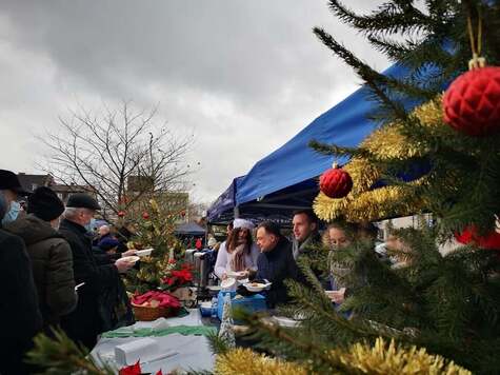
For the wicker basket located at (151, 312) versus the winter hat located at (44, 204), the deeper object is the wicker basket.
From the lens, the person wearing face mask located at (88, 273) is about 4.28m away.
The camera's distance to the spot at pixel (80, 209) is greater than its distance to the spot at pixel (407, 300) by 2.33m.
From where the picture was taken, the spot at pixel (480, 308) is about 2.13m away.
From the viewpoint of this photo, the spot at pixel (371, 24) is 2.24m away.
